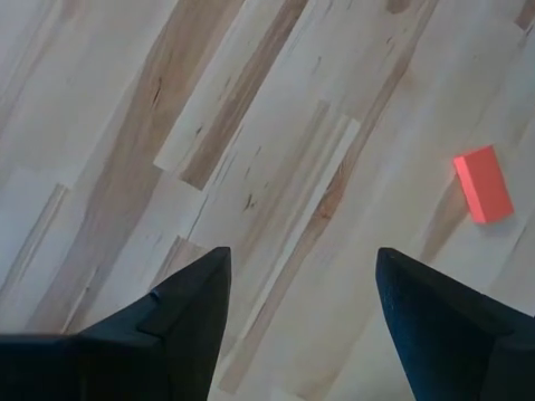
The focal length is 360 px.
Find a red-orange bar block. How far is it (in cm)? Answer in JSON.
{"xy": [477, 165], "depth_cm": 30.1}
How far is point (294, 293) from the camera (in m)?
0.302
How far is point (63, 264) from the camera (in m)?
0.278
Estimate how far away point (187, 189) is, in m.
0.287
